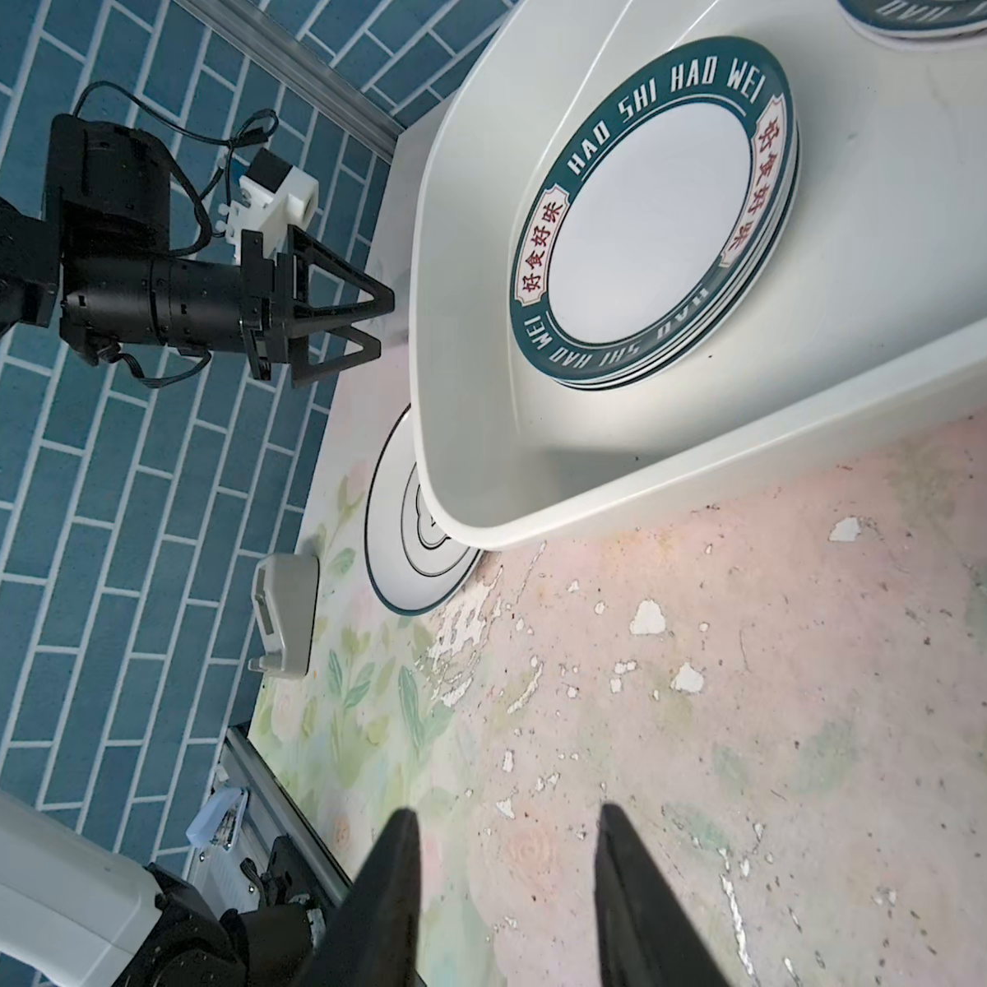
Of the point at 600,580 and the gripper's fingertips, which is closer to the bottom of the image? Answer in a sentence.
The gripper's fingertips are nearer the bottom of the image than the point at 600,580.
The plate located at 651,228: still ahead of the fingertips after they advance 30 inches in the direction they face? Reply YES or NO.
NO.
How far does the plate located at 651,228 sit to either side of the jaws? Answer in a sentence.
The lateral shift required before the jaws line up with the plate located at 651,228 is 9.1 centimeters to the right.
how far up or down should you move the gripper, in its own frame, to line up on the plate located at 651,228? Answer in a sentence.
In the tool frame, the vertical correction needed to align with the plate located at 651,228 is 8.2 centimeters up.
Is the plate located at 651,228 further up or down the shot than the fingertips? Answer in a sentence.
In the shot, the plate located at 651,228 appears further up.
